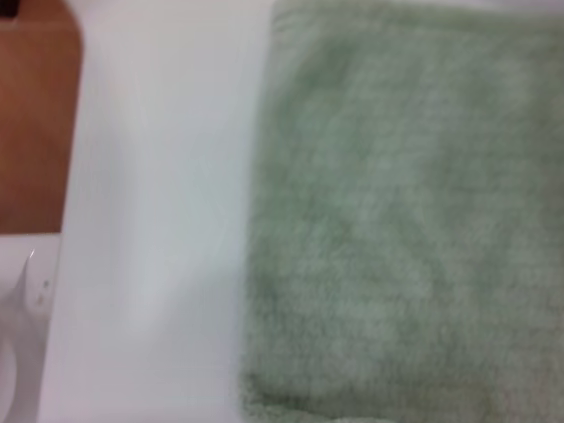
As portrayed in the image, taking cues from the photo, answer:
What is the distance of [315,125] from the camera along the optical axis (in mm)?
285

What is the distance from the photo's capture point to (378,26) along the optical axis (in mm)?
303

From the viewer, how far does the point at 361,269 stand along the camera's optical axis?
0.257 m

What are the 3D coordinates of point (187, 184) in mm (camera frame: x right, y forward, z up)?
(-44, 285, 13)

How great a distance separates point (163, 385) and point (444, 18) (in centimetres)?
21.9

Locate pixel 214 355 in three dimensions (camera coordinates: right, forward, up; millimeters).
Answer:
(-29, 258, -61)

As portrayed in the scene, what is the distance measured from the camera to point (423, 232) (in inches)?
10.36

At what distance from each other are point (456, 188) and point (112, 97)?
17.0cm

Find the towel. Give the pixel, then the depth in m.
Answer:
[432,219], 0.265 m

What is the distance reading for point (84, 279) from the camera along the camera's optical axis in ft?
0.892

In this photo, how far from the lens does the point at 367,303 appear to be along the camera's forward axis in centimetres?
25.2

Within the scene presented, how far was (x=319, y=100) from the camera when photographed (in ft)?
0.949

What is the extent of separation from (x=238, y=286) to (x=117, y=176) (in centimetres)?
7.9

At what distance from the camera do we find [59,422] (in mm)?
252

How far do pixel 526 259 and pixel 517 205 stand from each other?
0.026 meters
